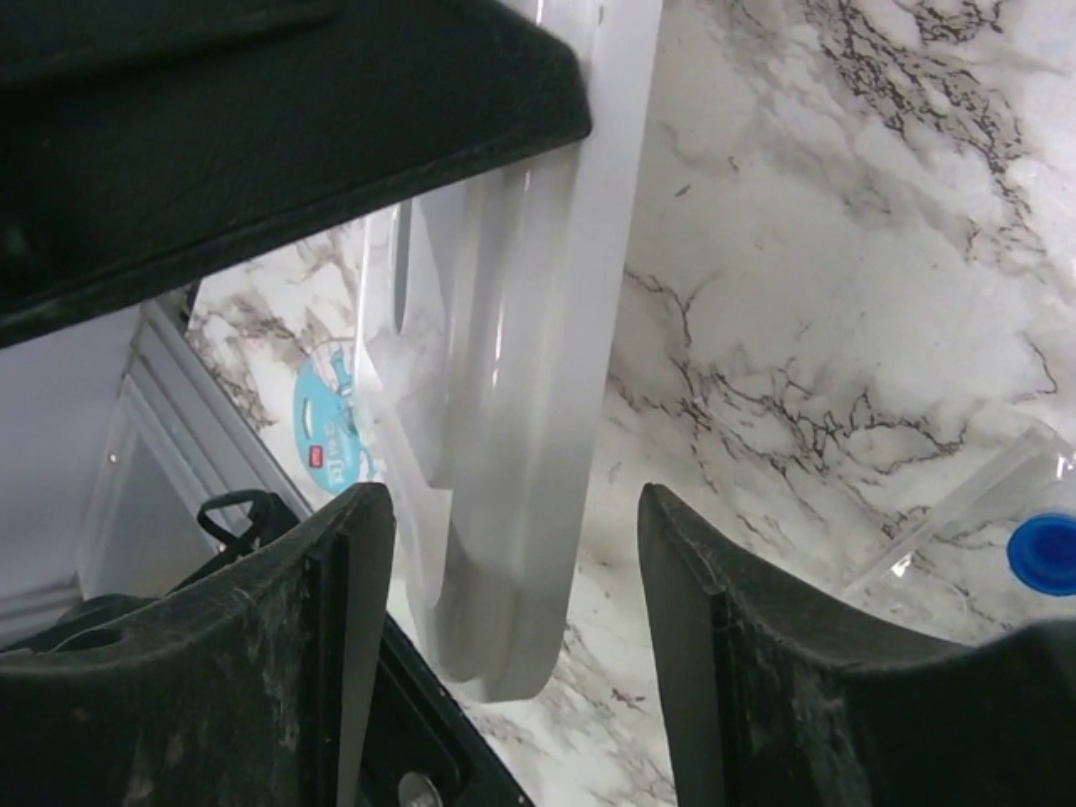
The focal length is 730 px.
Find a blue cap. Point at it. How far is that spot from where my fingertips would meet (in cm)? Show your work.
Where the fingertips would meet: at (512, 500), depth ≈ 14.9 cm
Blue cap: at (1051, 550), depth ≈ 11.9 cm
Forward = object depth − fingertip depth = 11.9 − 14.9 = -3.0 cm
Right of the fingertips ≈ 9.0 cm
Down from the fingertips ≈ 0.5 cm
Straight-line distance = √(forward² + right² + down²) = √((-3.0)² + 9.0² + 0.5²) = 9.5 cm
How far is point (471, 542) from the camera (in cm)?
14.0
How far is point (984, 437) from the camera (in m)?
0.200
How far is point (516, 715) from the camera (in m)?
0.314
